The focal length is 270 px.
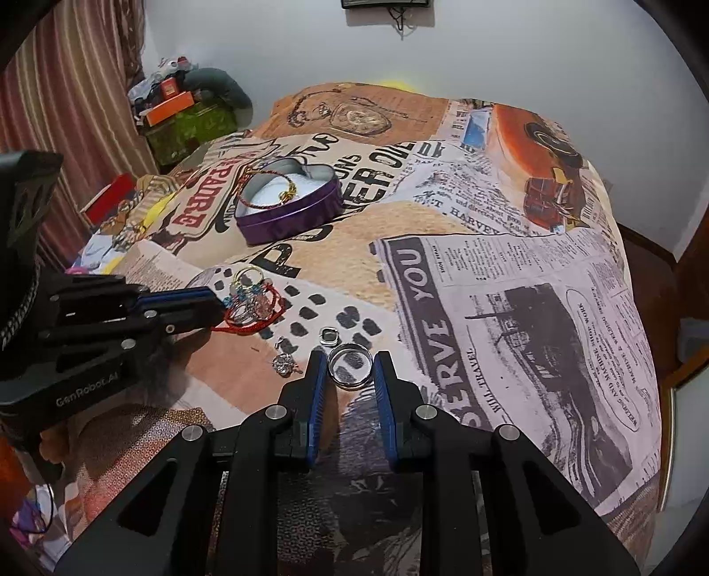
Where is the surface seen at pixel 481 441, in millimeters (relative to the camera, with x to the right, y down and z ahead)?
(39, 42, 63)

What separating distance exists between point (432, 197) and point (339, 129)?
34.7 cm

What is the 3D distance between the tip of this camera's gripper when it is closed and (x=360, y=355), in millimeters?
9

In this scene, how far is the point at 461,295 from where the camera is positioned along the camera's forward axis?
16.7 centimetres

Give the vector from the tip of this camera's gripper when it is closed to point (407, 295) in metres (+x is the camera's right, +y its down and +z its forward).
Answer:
(0.035, -0.035, 0.028)

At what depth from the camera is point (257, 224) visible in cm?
22.5

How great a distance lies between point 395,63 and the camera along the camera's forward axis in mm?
942

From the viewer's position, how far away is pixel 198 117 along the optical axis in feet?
3.81

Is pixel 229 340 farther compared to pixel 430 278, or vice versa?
pixel 430 278

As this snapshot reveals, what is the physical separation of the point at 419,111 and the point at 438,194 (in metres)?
0.49

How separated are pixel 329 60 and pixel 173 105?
862mm

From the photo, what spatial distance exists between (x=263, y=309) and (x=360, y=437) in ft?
0.30

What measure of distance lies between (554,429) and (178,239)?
359 mm

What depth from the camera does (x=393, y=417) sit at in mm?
75

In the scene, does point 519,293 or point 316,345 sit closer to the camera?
point 316,345

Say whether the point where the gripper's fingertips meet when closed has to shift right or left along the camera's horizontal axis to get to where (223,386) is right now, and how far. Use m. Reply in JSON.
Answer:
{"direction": "left", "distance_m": 0.061}

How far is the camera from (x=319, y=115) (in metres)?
0.50

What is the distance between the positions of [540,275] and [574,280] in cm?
4.0

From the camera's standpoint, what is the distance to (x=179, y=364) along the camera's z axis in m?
0.13

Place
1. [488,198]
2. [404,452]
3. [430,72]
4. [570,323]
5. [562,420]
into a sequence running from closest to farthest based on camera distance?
[404,452] → [562,420] → [570,323] → [488,198] → [430,72]

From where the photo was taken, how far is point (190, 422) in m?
0.10

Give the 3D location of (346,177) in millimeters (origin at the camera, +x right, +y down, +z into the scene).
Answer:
(1, -127, 282)

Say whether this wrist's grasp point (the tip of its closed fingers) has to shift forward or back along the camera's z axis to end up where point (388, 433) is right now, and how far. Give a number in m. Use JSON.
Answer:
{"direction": "back", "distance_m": 0.058}

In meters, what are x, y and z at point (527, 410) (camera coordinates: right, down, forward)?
(0.095, 0.061, 0.109)

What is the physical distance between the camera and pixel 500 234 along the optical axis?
0.21 m

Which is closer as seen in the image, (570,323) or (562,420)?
(562,420)

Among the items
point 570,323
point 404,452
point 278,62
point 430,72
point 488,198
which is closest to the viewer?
point 404,452
